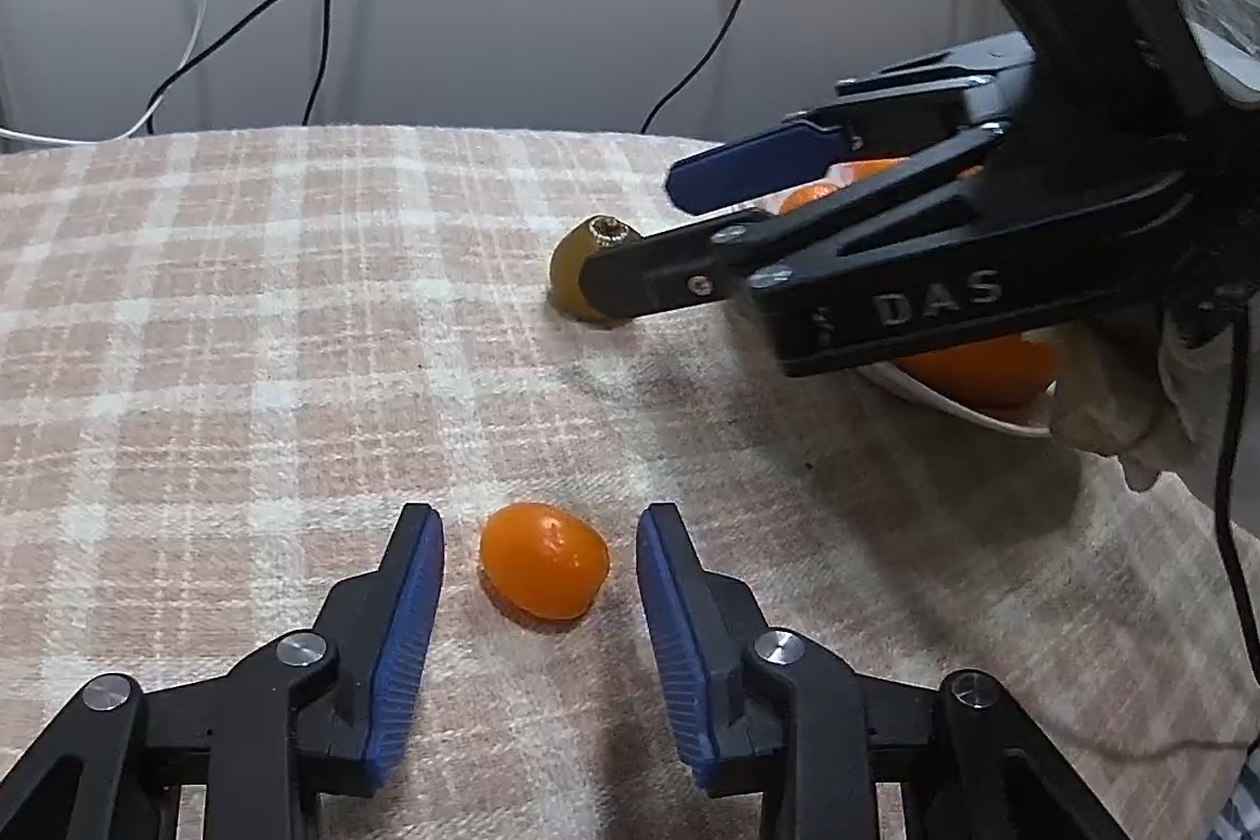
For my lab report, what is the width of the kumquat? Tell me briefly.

It measures about 1.1 inches.

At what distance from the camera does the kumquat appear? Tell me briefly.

It's roughly 5.2 inches from the lens.

